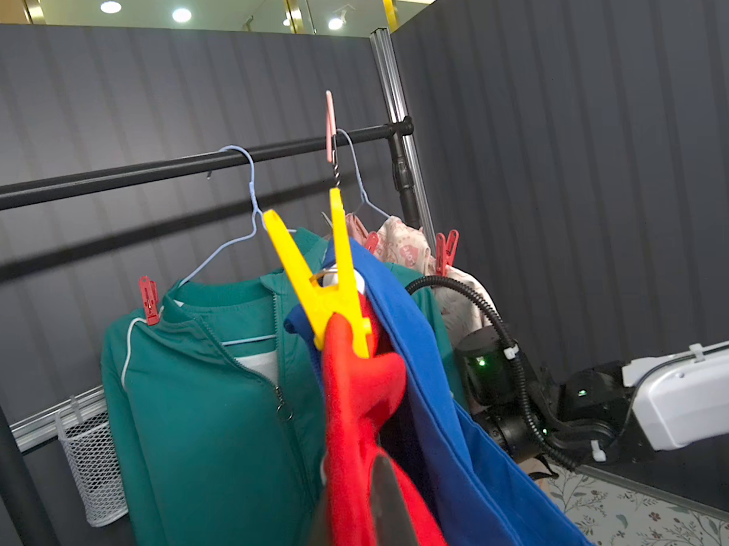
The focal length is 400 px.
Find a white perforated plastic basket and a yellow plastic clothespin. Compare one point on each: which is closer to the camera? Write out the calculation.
White perforated plastic basket: at (87, 438), depth ≈ 45.0 cm
Yellow plastic clothespin: at (331, 300), depth ≈ 12.1 cm
Depths: 12.1 < 45.0
Closer to the camera: yellow plastic clothespin
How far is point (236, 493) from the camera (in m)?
0.458
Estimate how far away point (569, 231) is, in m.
0.744
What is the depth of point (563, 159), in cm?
71.8
